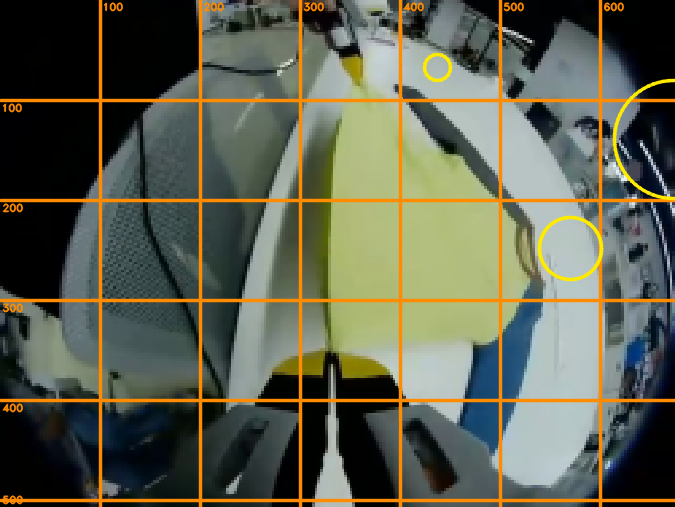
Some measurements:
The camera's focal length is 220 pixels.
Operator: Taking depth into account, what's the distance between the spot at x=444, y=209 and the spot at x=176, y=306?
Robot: 351 mm.
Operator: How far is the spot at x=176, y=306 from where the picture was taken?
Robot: 162 mm.
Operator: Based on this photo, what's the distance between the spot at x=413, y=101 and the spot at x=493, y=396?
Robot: 619 mm.
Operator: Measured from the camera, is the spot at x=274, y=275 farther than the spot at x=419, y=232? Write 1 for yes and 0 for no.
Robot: 0
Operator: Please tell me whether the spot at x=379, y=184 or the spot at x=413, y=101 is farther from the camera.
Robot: The spot at x=413, y=101.
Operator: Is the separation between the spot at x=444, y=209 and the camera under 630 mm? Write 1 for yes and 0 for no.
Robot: 1
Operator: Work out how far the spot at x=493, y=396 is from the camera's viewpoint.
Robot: 199 mm.
